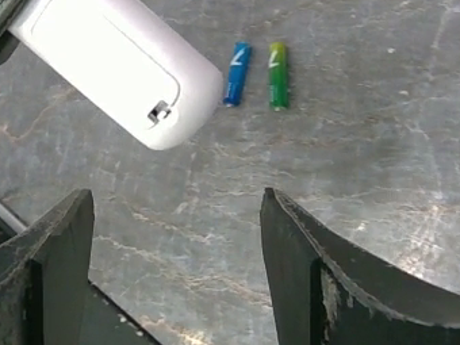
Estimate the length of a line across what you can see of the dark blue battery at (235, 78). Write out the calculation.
Real size: about 4.2 cm
Edge pixels: (230, 106), (243, 43)
Size in the image = sqrt((243 - 230)^2 + (106 - 43)^2) = 64 px
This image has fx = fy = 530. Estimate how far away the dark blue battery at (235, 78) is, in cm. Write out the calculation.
Depth = focal length * real size / size in the image = 530 * 4.2 / 64 = 34.8 cm
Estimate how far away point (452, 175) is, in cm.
25.0
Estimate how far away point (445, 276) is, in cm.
24.2
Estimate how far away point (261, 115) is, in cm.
33.2
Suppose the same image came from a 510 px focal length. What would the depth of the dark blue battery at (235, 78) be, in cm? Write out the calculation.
Depth = focal length * real size / size in the image = 510 * 4.2 / 64 = 33.5 cm
